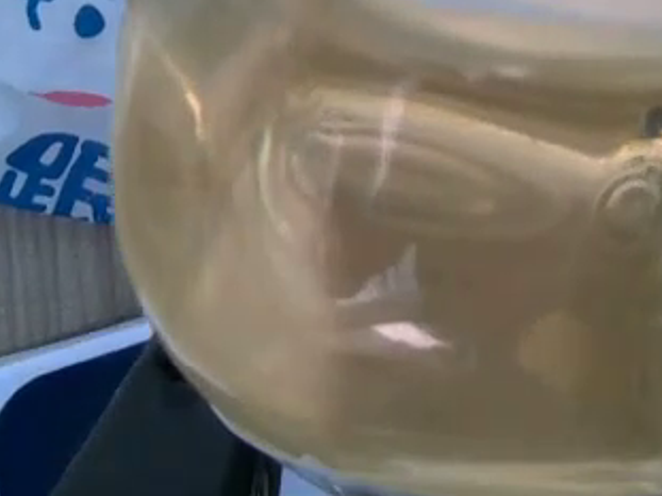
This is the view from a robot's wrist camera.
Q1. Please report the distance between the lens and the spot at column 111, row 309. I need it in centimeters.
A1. 19.3

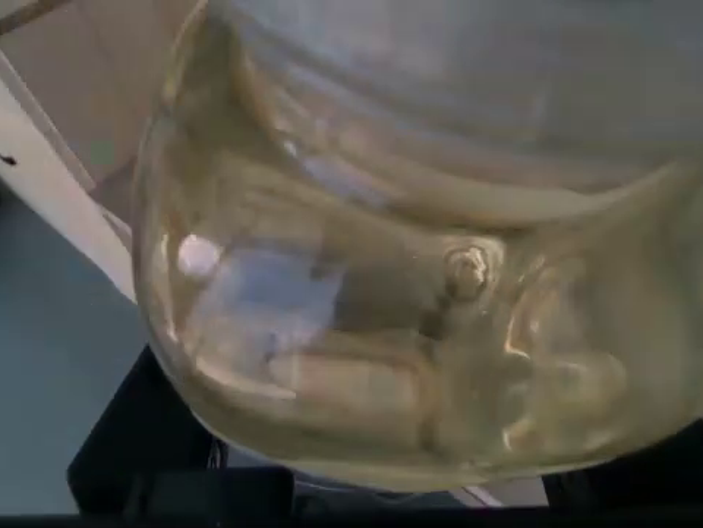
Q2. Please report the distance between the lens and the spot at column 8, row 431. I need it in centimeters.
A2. 126.7

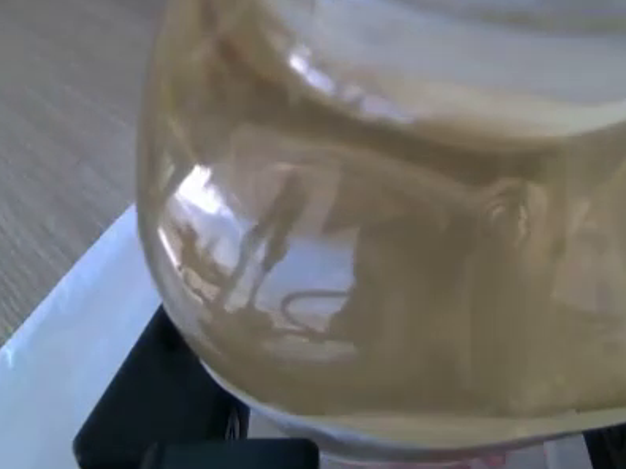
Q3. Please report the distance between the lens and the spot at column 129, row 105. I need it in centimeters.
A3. 33.2

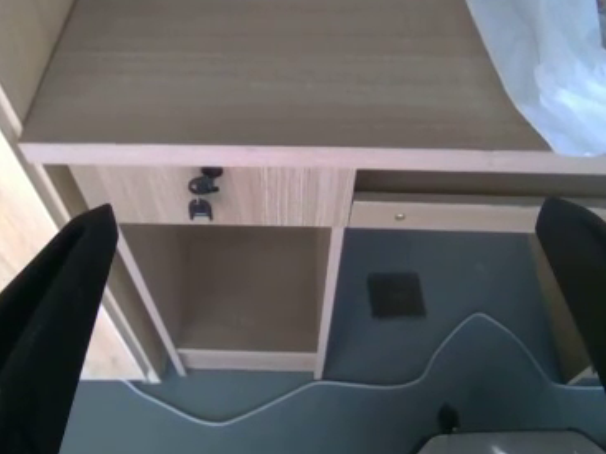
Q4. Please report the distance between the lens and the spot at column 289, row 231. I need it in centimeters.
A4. 116.6

